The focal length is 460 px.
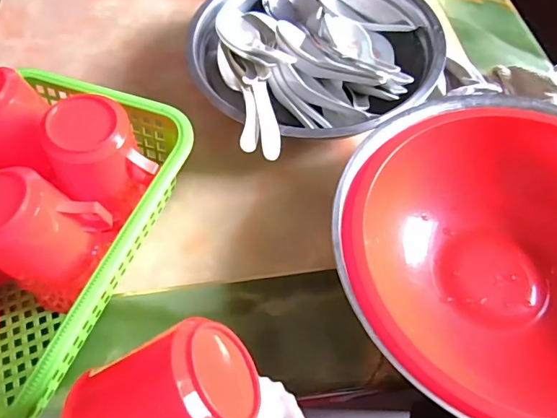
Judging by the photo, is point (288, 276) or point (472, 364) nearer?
point (472, 364)

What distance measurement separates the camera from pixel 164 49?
56.7 cm

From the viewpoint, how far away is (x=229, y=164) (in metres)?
0.469

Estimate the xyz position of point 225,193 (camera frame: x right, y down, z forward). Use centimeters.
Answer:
(-5.3, -1.5, 45.3)

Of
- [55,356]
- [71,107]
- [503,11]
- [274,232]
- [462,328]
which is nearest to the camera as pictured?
[55,356]

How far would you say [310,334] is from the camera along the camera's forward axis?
0.384 meters

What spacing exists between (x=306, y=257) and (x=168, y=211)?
0.143 m

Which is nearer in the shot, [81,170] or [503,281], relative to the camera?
[81,170]

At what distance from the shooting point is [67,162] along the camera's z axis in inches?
13.42

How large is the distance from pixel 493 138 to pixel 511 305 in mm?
140

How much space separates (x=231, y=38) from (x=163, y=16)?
16.9 centimetres

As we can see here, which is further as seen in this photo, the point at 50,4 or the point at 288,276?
the point at 50,4

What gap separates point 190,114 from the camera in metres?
0.496

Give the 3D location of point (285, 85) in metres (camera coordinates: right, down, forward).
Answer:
(0.007, -0.126, 0.460)

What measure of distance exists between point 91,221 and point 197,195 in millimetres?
120

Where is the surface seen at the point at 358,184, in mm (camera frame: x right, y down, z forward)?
(65, -20, 368)

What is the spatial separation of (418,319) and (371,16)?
35.7cm

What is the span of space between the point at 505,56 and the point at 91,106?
46.5 cm

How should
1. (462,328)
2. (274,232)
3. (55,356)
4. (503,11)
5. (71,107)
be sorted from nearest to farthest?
1. (55,356)
2. (71,107)
3. (462,328)
4. (274,232)
5. (503,11)

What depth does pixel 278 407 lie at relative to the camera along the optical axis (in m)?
0.262

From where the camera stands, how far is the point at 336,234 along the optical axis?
35.1cm

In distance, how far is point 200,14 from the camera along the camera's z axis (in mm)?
482

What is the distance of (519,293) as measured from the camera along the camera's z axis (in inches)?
15.25
